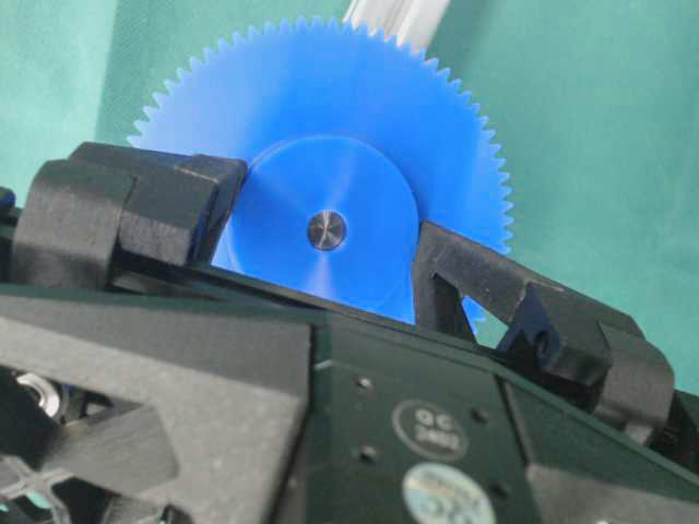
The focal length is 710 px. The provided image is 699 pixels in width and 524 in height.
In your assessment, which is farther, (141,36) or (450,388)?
(141,36)

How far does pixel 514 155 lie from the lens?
0.852ft

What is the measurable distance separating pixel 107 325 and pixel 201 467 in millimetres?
22

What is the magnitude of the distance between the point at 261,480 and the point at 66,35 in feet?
0.652

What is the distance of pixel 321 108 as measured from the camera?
0.173 metres

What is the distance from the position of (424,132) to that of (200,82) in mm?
56

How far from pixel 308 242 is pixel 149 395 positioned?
93mm

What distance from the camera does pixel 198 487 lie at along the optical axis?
8.8 cm

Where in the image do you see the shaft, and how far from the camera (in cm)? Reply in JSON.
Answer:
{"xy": [326, 229], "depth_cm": 17.7}

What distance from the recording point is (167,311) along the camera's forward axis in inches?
3.89

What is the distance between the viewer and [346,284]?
18.1 centimetres

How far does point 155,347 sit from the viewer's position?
0.297 feet

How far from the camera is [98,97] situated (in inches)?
9.44

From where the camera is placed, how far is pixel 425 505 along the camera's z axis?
7.5 cm

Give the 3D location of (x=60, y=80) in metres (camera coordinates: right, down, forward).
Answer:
(-0.095, -0.064, 0.238)

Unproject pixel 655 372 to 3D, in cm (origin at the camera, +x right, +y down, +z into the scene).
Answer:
(5.4, 1.8, 12.3)

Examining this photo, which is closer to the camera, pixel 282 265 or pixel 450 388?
pixel 450 388

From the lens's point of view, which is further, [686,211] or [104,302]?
[686,211]
